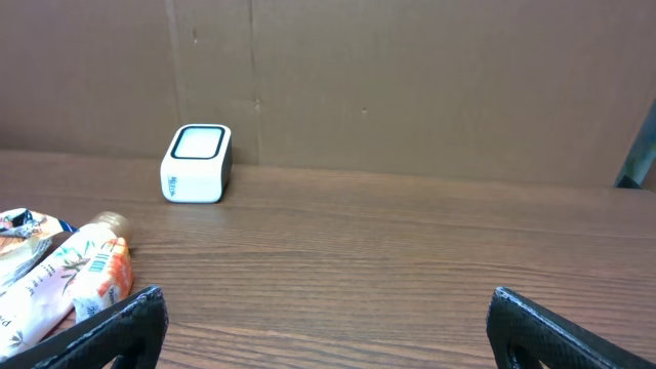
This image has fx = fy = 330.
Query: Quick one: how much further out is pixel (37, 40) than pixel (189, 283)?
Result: about 23.5 cm
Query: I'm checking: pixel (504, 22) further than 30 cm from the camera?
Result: yes
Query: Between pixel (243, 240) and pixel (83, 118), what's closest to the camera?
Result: pixel (243, 240)
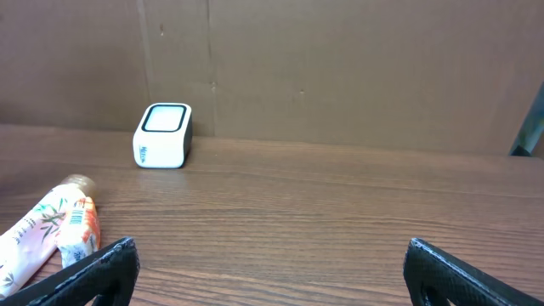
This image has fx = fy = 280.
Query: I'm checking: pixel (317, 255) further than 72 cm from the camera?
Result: no
